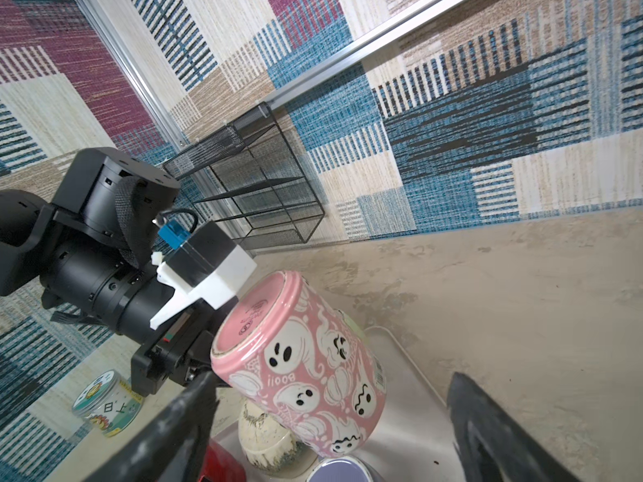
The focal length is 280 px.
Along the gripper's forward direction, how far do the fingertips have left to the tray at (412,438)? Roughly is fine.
0.12 m
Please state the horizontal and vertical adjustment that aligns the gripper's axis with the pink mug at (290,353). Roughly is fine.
0.03 m to the left; 0.05 m down
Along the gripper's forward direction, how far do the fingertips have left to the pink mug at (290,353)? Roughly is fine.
0.06 m
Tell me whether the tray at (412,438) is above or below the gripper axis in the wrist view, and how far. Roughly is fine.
0.25 m down
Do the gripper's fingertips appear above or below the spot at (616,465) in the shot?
above
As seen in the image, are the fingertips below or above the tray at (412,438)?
above
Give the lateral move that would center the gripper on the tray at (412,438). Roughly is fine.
0.09 m to the right
